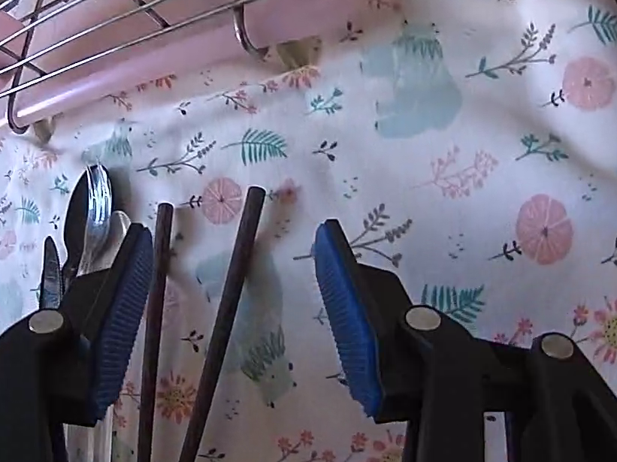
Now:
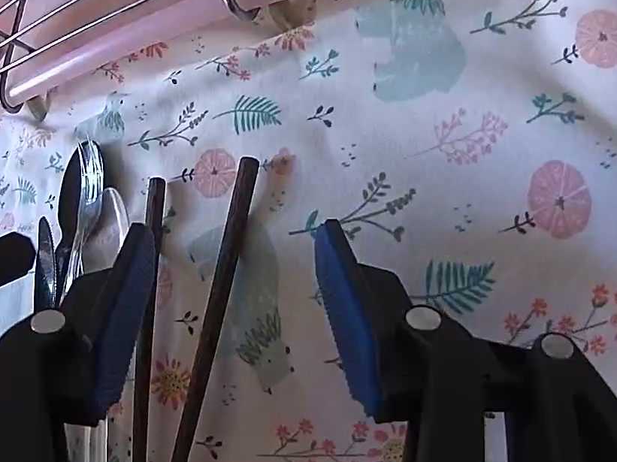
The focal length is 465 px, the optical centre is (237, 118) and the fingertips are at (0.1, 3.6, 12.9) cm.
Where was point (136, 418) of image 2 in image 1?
[141, 433]
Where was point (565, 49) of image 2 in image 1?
[552, 94]
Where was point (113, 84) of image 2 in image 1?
[121, 111]
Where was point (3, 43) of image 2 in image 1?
[15, 65]
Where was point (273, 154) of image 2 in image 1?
[279, 184]
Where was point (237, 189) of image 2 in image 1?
[245, 216]
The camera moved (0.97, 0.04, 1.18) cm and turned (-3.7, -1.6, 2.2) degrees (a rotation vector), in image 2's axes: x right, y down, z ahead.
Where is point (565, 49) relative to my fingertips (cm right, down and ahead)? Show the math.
Same point in image 1: (552, 94)
Lens distortion: too large to triangulate
Depth ≈ 12.5 cm
Right of the camera ≈ 10.9 cm
Down from the camera ≈ -2.3 cm
From the fingertips = (right, down, depth) − fingertips = (10.9, -2.3, 12.5) − (0.1, 3.6, 12.9) = (10.8, -5.9, -0.4) cm
Is that point where the fingertips would close? no
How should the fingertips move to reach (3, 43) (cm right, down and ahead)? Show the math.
Same point in image 1: (15, 65)
Lens distortion: too large to triangulate
Depth ≈ 23.7 cm
Right of the camera ≈ -13.3 cm
Down from the camera ≈ -4.3 cm
From the fingertips = (right, down, depth) − fingertips = (-13.3, -4.3, 23.7) − (0.1, 3.6, 12.9) = (-13.4, -7.9, 10.8) cm
Is that point where the fingertips would close? no
